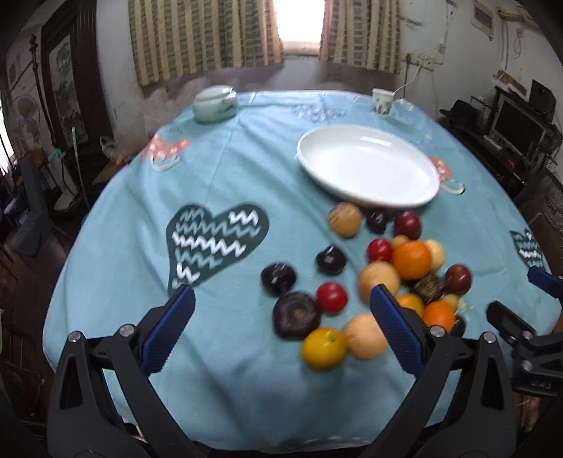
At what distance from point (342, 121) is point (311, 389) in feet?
1.93

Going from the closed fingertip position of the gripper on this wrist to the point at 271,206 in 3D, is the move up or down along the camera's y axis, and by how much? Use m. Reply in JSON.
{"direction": "up", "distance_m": 0.058}

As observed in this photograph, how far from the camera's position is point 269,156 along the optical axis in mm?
391

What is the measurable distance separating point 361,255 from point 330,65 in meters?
1.21

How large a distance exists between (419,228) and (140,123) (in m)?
1.22

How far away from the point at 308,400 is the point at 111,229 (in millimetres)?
350

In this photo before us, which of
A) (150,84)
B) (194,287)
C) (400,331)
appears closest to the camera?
(400,331)

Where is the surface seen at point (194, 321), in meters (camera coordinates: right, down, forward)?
(-0.088, 0.099, 0.191)

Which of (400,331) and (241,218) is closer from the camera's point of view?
(400,331)

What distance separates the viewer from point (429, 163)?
1.072 feet

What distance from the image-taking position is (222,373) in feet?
0.50

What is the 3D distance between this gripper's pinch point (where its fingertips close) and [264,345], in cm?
9.1

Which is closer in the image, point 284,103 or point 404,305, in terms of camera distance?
point 404,305

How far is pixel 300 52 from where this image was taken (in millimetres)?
920

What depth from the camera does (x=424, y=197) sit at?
0.945ft

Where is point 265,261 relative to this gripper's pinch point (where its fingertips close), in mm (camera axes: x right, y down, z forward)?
(-18, 8, 109)

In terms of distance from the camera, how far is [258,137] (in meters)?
0.45

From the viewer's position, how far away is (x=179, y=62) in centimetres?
87.2

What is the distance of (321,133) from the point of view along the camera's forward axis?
0.40 metres

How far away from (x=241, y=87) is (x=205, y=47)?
0.35 meters

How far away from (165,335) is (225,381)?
0.386ft

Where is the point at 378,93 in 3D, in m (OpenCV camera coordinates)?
(0.295, -0.394, 0.524)

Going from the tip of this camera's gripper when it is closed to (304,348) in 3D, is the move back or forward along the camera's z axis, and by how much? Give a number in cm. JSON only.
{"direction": "forward", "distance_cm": 2.1}

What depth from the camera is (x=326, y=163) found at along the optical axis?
363 mm

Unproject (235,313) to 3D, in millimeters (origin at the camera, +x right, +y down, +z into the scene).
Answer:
(-46, 89, 200)

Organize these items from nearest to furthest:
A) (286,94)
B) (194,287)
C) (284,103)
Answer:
(194,287)
(284,103)
(286,94)

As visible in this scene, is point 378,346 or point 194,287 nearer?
point 378,346
